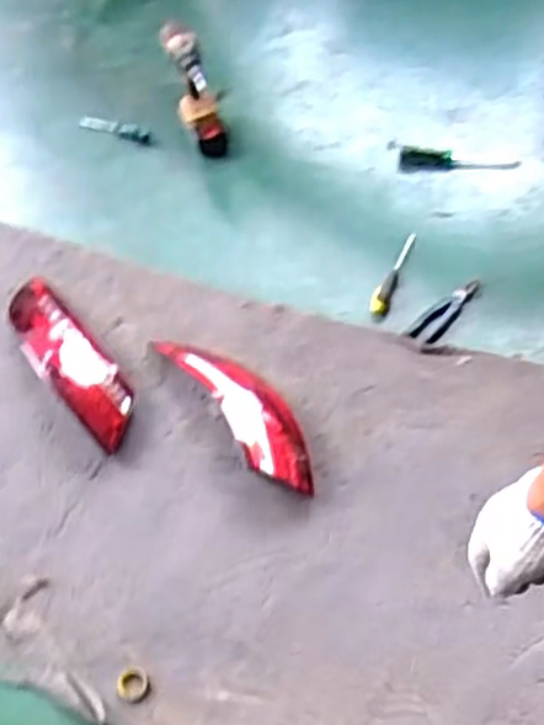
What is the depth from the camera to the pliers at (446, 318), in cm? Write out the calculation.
Edges: (415, 342), (477, 281)
Actual size parallel to the image plane ≈ 18.1 cm
Apparent size = sqrt((477 - 415)^2 + (342 - 281)^2) = 87 px
Focal length ≈ 840 px
Depth = focal length * actual size / apparent size = 840 * 18.1 / 87 = 174.8 cm
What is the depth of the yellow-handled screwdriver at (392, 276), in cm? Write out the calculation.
Edges: (409, 235), (377, 321)
Actual size parallel to the image plane ≈ 19.4 cm
Apparent size = sqrt((409 - 377)^2 + (321 - 235)^2) = 92 px
Depth = focal length * actual size / apparent size = 840 * 19.4 / 92 = 177.1 cm
